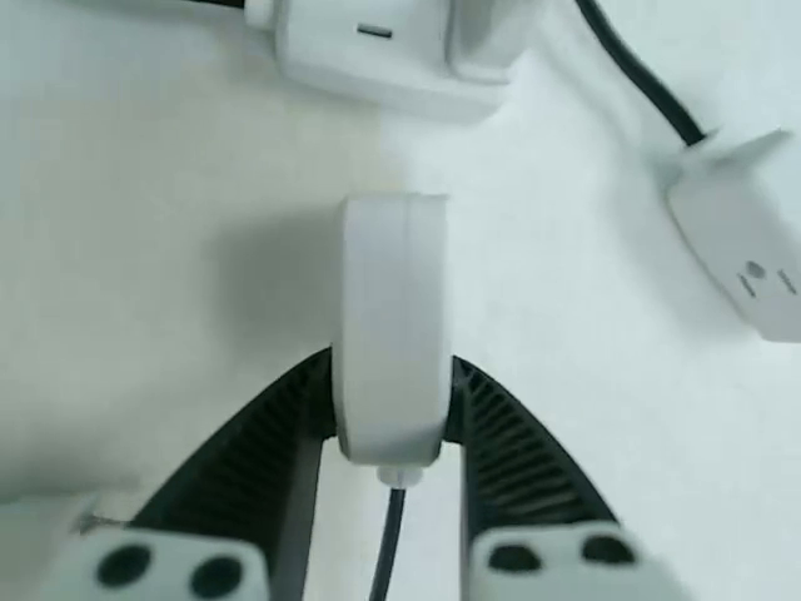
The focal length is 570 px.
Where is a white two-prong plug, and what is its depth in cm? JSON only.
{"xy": [741, 231], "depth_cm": 13.5}
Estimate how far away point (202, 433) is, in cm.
13.0
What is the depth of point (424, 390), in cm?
11.0
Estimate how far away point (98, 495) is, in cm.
12.9
